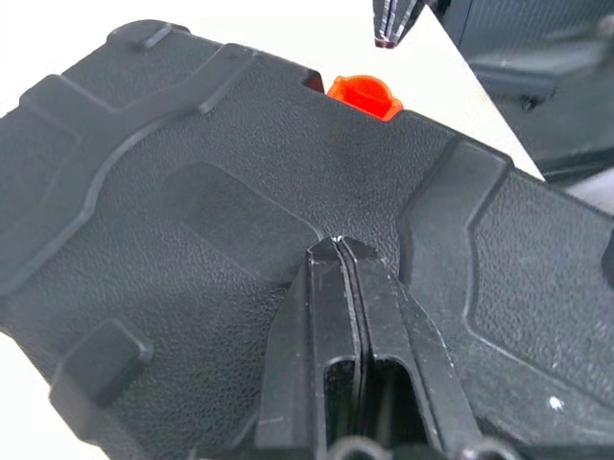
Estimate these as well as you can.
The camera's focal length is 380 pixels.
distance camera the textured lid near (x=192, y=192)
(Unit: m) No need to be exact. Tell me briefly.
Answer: The textured lid near (x=192, y=192) has a depth from the camera of 0.13 m.
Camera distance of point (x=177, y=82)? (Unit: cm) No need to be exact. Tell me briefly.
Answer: The estimated depth of point (x=177, y=82) from the camera is 16 cm.
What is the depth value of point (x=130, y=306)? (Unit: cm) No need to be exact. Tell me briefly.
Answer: Point (x=130, y=306) sits 12 cm from the camera.
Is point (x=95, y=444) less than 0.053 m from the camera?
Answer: No.
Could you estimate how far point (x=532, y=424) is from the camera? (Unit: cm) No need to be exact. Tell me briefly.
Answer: Point (x=532, y=424) is at a depth of 9 cm.
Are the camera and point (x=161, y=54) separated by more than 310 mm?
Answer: No.
